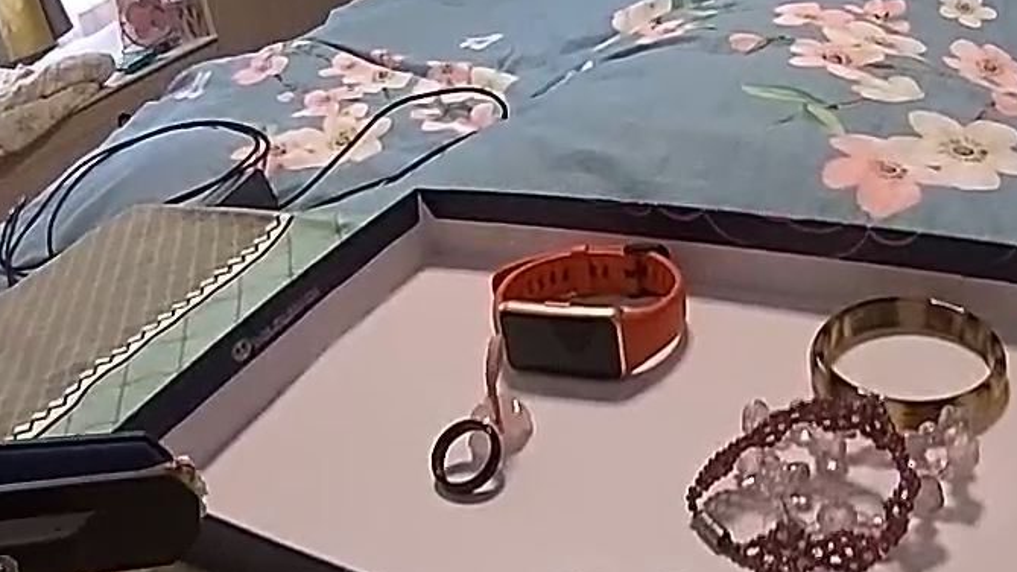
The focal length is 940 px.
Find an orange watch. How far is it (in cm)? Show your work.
Location: (567, 317)
Edge pixels: (495, 318), (684, 308)
Span in pixels = √((684 - 495)² + (318 - 308)²) = 189 px
Physical span ≈ 6.1 cm
Distance from the camera = focal length × physical span / span in pixels = 940 × 6.1 / 189 = 30.3 cm
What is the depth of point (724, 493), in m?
0.246
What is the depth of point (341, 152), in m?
0.817
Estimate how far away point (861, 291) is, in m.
0.304
